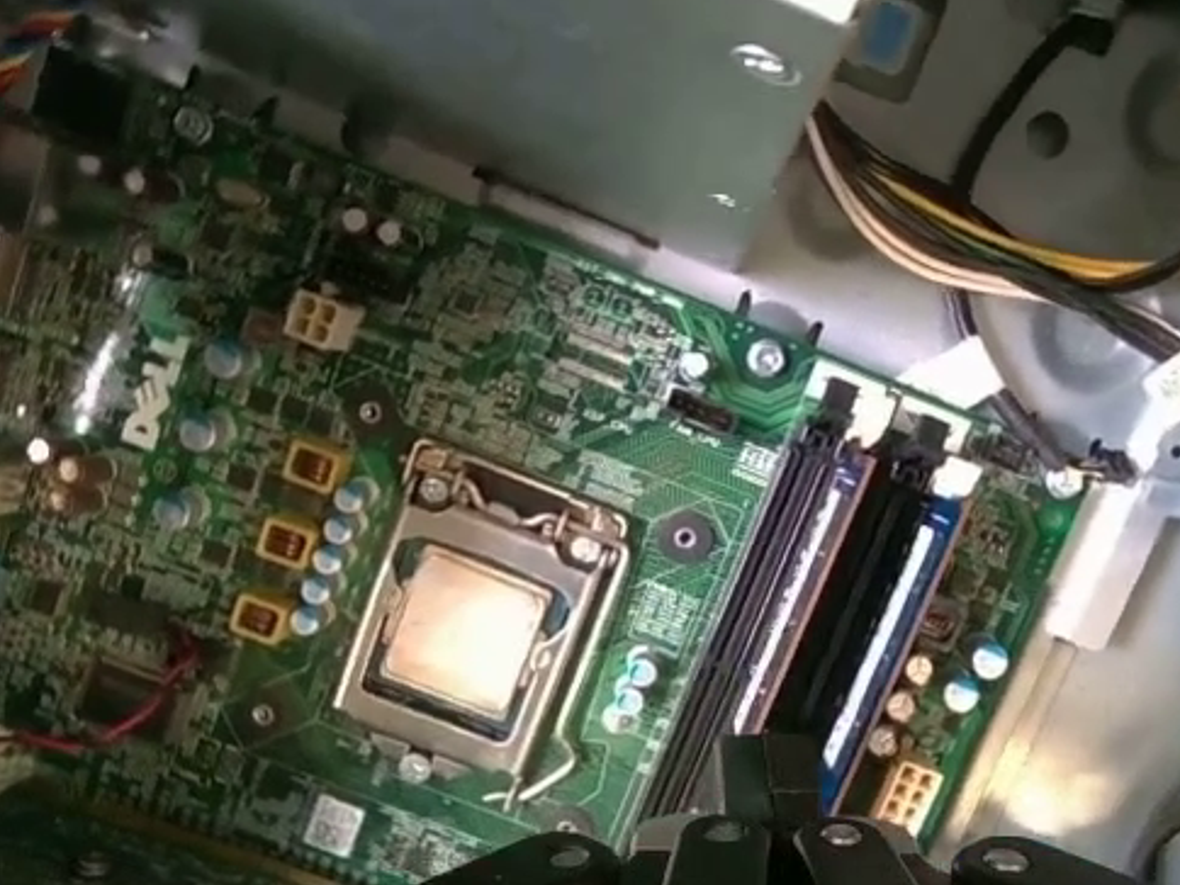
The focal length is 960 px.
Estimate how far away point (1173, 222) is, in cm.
21.8
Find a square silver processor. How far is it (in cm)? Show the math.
Pixel: (499, 579)
Opposite edges: (444, 754), (531, 478)
Apparent span = √((531 − 444)² + (754 − 478)²) = 289 px
Physical span ≈ 6.6 cm
Distance from the camera = focal length × physical span ÷ apparent span = 960 × 6.6 ÷ 289 = 21.9 cm
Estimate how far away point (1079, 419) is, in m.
0.224
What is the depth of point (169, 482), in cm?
21.5
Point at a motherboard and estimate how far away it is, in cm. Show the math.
Pixel: (407, 548)
Opposite edges: (328, 879), (577, 248)
Apparent span = √((577 − 328)² + (879 − 248)²) = 678 px
Physical span ≈ 15.8 cm
Distance from the camera = focal length × physical span ÷ apparent span = 960 × 15.8 ÷ 678 = 22.4 cm
